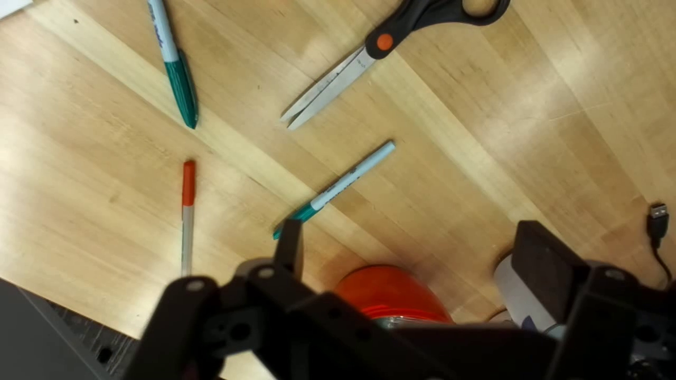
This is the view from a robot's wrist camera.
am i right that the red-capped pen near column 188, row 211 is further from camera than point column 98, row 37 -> Yep.
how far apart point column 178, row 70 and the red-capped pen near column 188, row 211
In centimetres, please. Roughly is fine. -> Roughly 12 centimetres.
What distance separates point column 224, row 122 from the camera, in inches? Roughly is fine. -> Roughly 12 inches.
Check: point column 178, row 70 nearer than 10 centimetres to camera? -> Nope.
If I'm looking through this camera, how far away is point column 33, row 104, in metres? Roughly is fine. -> Roughly 0.29 metres.
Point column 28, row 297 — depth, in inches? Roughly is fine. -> Roughly 65 inches.
